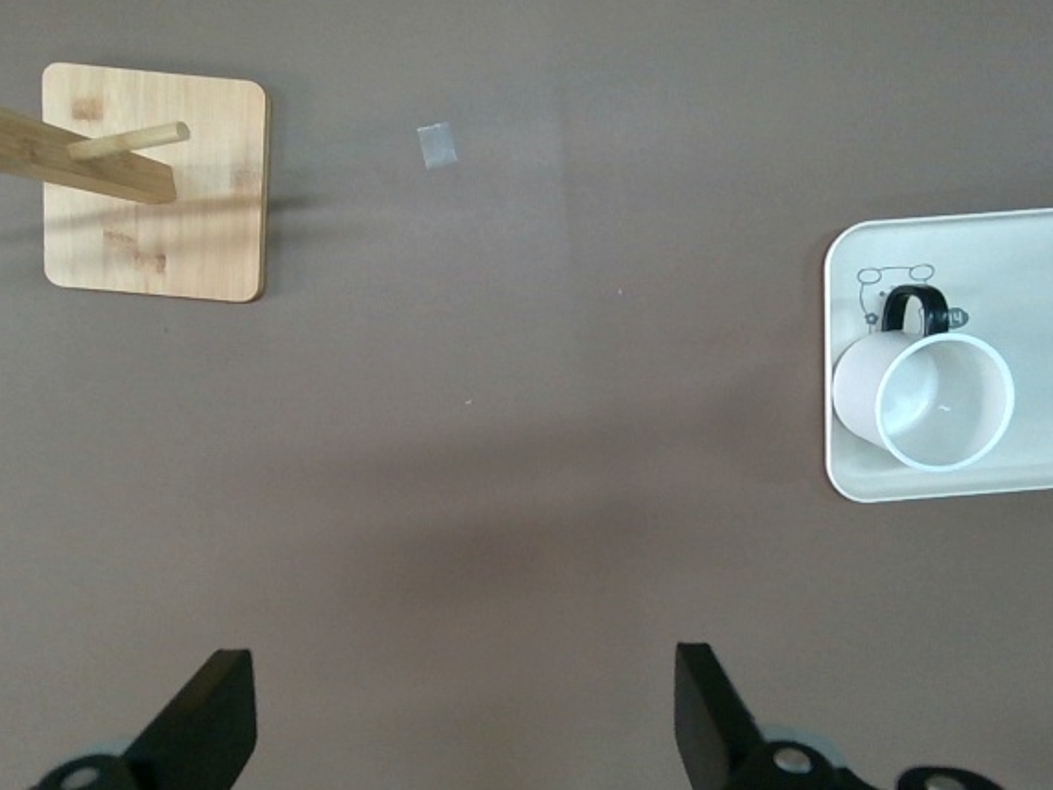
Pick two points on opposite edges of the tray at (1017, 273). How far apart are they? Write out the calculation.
Actual size ≈ 21.9 cm
Edges: (960, 216), (960, 494)
Size in the image = 494 − 216 = 278 px
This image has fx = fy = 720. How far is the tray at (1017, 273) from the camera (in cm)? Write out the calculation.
Distance from the camera = focal length × actual size ÷ size in the image = 720 × 21.9 ÷ 278 = 56.7 cm
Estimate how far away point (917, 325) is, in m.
0.54
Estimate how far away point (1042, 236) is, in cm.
54.1
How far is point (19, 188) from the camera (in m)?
0.53
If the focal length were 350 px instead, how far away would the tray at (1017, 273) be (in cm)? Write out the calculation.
Distance from the camera = focal length × actual size ÷ size in the image = 350 × 21.9 ÷ 278 = 27.6 cm
